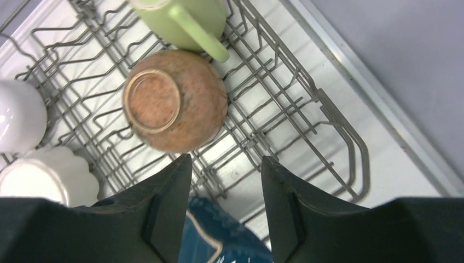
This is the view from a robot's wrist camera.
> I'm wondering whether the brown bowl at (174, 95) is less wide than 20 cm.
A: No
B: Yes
B
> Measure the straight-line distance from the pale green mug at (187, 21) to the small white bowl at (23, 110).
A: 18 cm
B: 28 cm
B
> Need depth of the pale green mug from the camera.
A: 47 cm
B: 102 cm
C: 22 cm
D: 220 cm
C
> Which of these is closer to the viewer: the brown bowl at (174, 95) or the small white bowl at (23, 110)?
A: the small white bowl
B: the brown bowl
B
